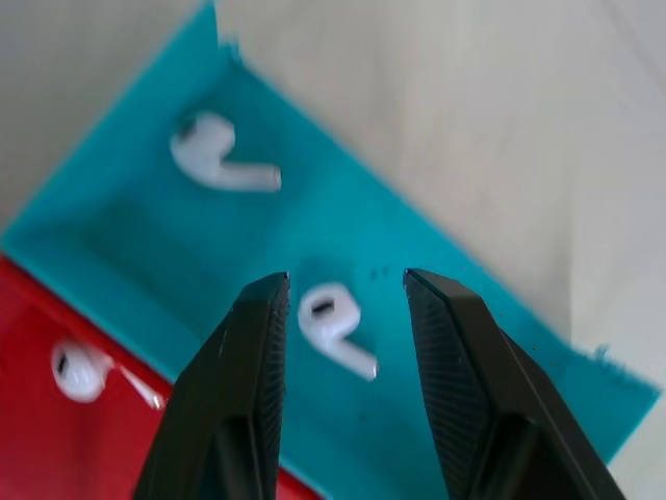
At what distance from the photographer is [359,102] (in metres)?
0.162

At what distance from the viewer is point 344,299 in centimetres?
15.6

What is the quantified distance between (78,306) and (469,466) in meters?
0.098

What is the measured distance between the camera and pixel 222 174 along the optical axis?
0.150m

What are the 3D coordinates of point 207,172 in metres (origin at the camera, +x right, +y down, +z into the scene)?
(-0.043, -0.027, 0.146)

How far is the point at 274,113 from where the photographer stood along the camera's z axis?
15.6 centimetres

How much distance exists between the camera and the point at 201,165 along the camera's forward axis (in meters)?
0.144

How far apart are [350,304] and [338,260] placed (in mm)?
19

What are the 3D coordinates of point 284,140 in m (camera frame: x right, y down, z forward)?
(-0.017, -0.042, 0.158)

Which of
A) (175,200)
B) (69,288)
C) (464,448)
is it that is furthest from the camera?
(175,200)

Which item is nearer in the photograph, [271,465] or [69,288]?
[271,465]

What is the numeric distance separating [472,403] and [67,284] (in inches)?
4.05

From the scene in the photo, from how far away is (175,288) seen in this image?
14.7cm

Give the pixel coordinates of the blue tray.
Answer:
[135, 240]

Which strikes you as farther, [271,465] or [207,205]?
[207,205]

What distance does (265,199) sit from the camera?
0.514ft

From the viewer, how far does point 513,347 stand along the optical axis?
0.223ft
